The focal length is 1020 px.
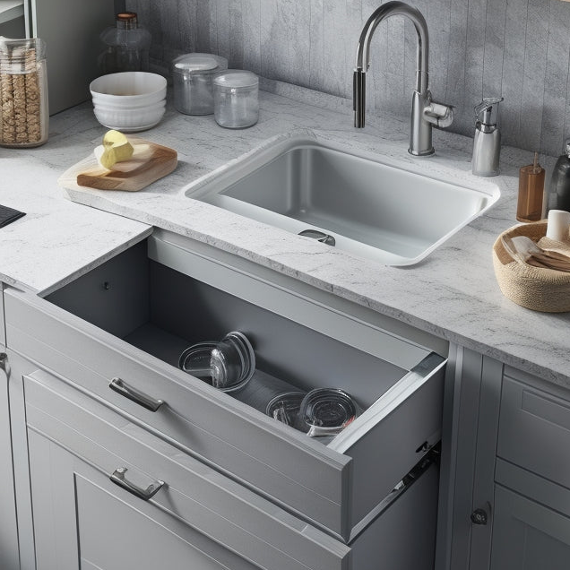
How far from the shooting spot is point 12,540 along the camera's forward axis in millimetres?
2055

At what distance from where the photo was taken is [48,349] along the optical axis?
1.71 metres

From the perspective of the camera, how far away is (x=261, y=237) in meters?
1.80

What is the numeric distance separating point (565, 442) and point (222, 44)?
1.33 m

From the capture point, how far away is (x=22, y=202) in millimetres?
1970

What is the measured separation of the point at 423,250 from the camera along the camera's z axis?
2.09 metres

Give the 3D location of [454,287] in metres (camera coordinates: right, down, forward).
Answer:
(0.27, 0.00, 1.65)

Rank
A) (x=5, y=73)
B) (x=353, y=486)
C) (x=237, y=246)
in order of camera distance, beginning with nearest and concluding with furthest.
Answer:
(x=353, y=486), (x=237, y=246), (x=5, y=73)

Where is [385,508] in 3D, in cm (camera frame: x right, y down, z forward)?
(15, 34, 155)

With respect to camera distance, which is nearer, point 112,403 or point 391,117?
point 112,403

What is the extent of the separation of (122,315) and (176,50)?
31.6 inches

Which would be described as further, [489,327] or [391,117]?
[391,117]

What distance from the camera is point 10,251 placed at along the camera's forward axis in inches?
70.7

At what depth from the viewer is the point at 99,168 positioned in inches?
78.7

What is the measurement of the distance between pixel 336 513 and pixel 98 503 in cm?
55

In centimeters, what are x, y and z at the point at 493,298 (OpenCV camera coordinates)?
(33, 2, 162)

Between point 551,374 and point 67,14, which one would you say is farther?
point 67,14

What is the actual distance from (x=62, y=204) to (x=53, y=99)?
45 cm

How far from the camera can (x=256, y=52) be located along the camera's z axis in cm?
236

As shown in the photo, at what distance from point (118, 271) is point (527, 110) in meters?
0.86

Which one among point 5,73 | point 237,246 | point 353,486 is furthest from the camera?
point 5,73

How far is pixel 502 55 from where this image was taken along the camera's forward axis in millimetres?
1998

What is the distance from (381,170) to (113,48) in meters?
0.72
